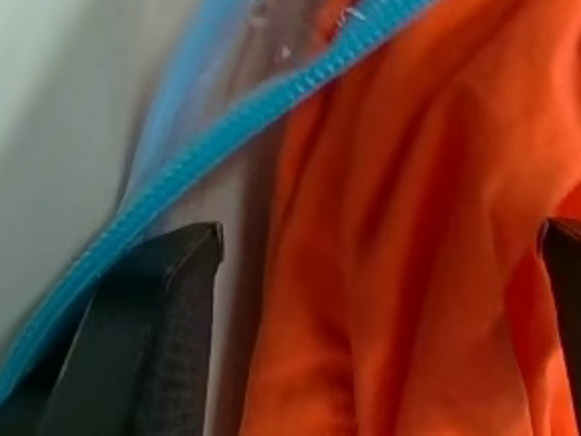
Where in the image do you see the orange cloth, and how far from the camera (in inches)?
(x=467, y=220), 4.2 inches
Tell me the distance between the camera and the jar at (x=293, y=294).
No jar in view, so I can't say.
